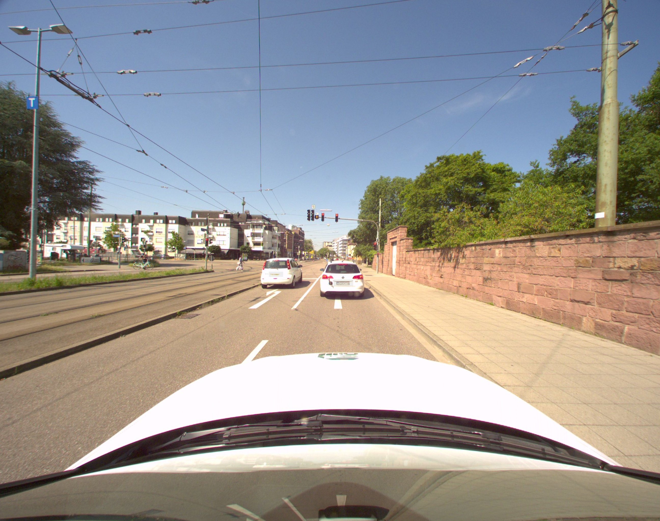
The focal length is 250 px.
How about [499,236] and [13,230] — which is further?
[13,230]

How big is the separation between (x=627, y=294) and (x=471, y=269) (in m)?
4.66

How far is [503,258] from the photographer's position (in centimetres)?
697

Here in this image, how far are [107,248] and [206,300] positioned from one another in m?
77.2

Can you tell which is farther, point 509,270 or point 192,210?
point 192,210

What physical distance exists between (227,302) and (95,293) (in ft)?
16.8

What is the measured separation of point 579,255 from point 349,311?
16.8ft

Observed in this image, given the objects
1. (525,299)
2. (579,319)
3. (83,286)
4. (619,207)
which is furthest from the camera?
(619,207)

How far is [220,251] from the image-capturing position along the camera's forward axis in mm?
71777

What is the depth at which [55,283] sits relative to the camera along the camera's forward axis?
10131 mm

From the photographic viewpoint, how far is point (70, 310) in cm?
657

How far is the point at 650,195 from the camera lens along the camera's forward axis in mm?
14717

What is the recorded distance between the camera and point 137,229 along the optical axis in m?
72.3

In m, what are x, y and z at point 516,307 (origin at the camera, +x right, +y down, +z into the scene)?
(4.74, 1.25, 6.43)

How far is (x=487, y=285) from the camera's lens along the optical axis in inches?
301

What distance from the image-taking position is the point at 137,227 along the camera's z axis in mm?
72320

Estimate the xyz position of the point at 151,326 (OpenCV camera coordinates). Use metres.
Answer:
(-4.25, 1.54, 5.72)

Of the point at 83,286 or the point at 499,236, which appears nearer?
the point at 499,236

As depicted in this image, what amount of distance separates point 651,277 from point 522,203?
19.5 ft

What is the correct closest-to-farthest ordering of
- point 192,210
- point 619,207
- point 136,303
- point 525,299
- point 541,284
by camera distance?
point 541,284
point 525,299
point 136,303
point 619,207
point 192,210

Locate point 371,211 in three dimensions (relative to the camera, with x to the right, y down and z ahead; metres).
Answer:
(5.67, -7.16, 37.62)

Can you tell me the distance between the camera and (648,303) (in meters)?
3.71

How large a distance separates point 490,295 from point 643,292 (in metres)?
3.82
